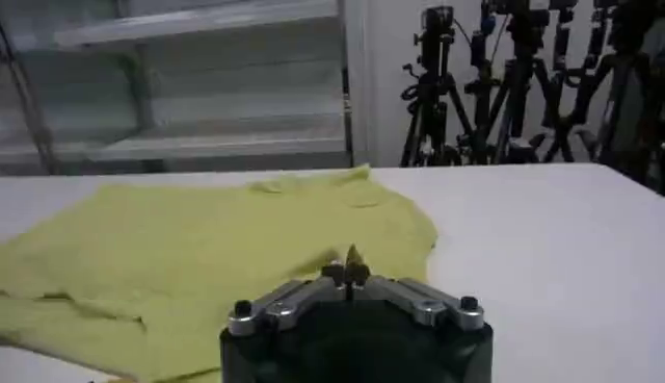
Pick the farther one: point 209,167 or point 179,192.
Point 209,167.
Pick the farther one: point 223,133 or point 610,148.
Point 223,133.
Pick the farther one: point 254,136 or point 208,357.
Point 254,136.
